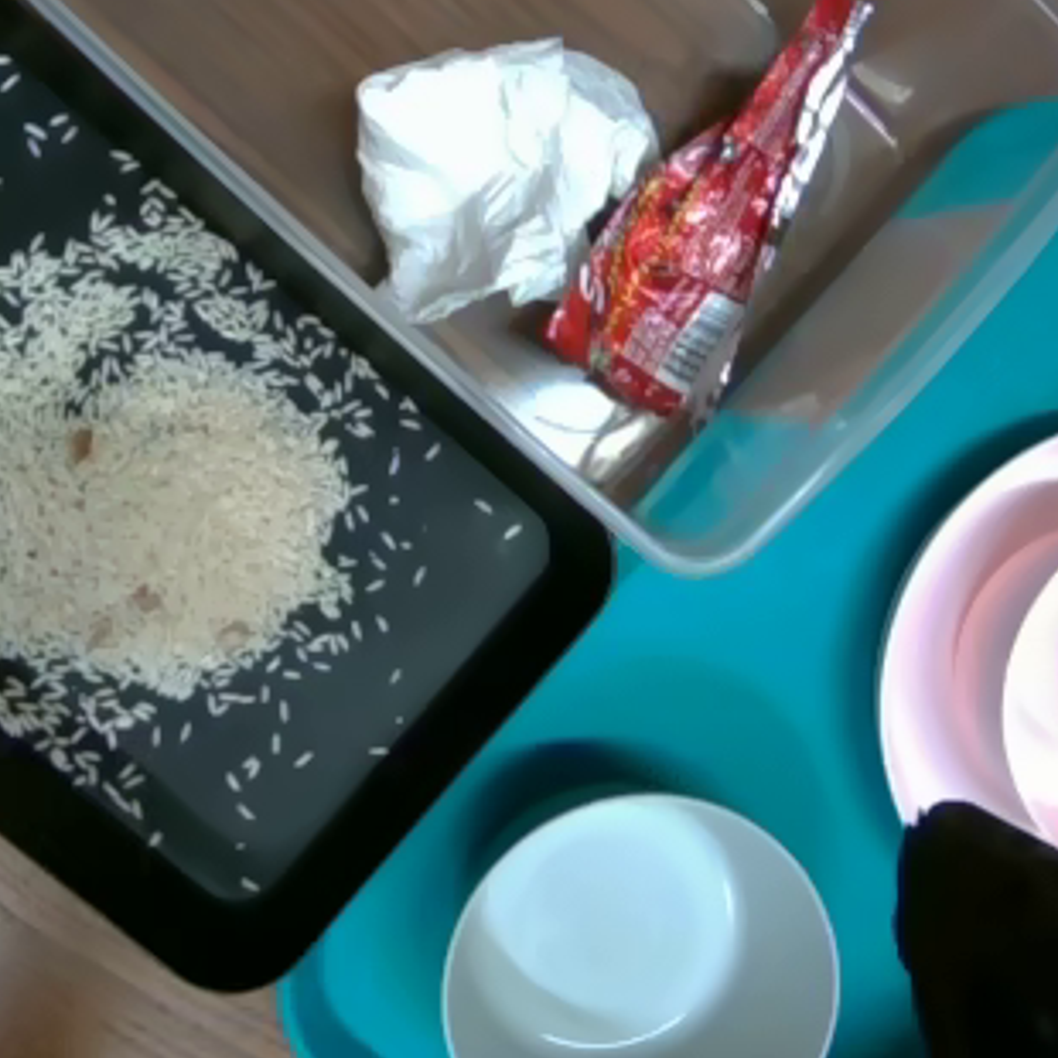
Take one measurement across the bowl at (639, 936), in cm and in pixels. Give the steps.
Actual size: about 11.8 cm
Edges: (455, 928), (831, 928)
Size in the image = 831 - 455 = 376 px
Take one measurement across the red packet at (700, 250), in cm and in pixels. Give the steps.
Actual size: about 13.5 cm
Edges: (611, 393), (857, 0)
Size in the image = sqrt((857 - 611)^2 + (393 - 0)^2) = 464 px
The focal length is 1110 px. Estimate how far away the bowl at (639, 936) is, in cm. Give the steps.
Depth = focal length * actual size / size in the image = 1110 * 11.8 / 376 = 34.8 cm
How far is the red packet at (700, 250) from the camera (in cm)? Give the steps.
Depth = focal length * actual size / size in the image = 1110 * 13.5 / 464 = 32.3 cm
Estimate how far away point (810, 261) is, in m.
0.37
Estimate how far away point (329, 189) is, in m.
0.36
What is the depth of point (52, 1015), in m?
0.37
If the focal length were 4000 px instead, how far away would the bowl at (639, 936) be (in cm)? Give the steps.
Depth = focal length * actual size / size in the image = 4000 * 11.8 / 376 = 125.5 cm
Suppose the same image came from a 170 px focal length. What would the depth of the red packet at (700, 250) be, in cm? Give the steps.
Depth = focal length * actual size / size in the image = 170 * 13.5 / 464 = 4.9 cm
